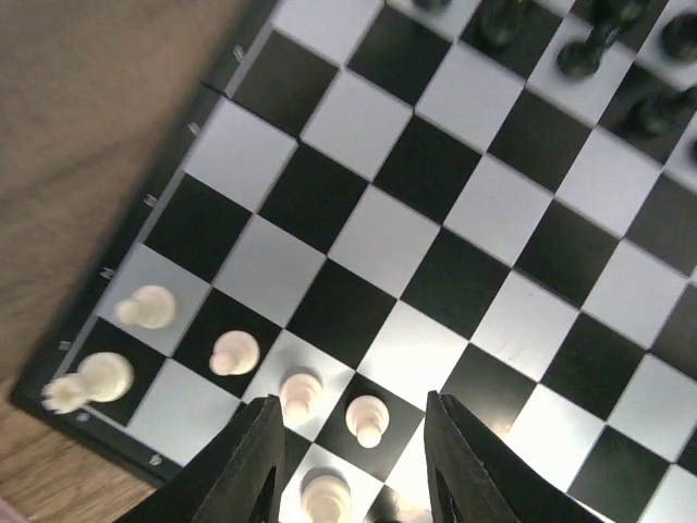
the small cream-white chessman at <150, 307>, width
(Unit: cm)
About 1.5 cm.
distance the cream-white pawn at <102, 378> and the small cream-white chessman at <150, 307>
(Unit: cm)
About 3.0 cm.
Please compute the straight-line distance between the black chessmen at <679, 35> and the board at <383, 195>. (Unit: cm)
About 12.4 cm.
